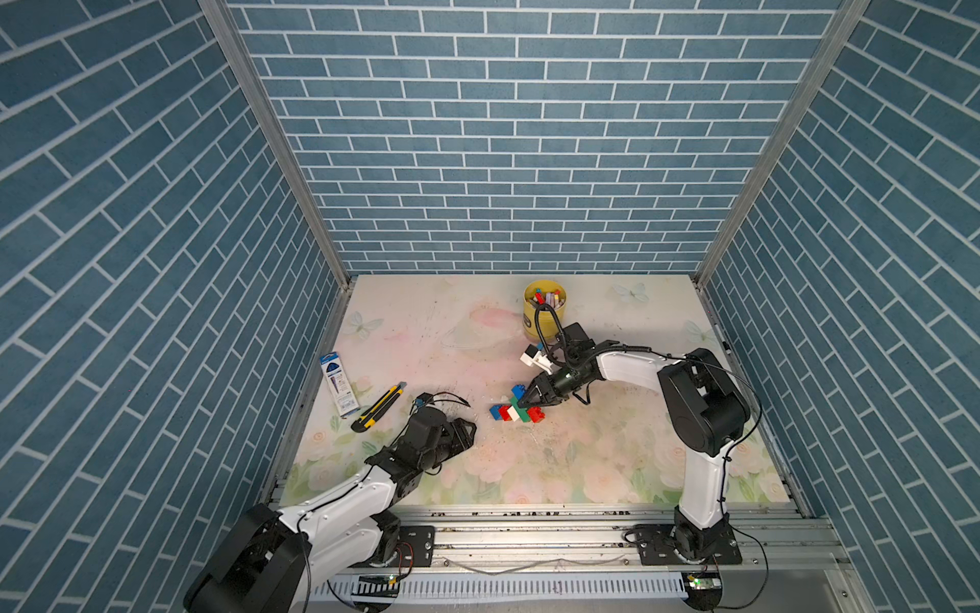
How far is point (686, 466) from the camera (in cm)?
61.4
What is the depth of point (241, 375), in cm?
78.6
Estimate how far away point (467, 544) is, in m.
0.769
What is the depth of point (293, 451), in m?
0.894
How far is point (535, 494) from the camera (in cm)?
82.1
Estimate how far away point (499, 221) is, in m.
1.101
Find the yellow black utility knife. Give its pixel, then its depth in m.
(367, 419), 0.908 m
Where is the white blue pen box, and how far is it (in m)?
(342, 391), 0.959 m
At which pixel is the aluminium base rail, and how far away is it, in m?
(484, 552), 0.747 m
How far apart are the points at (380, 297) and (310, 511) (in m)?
0.791
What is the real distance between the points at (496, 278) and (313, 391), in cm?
63.3
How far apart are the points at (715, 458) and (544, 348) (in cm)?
42.4
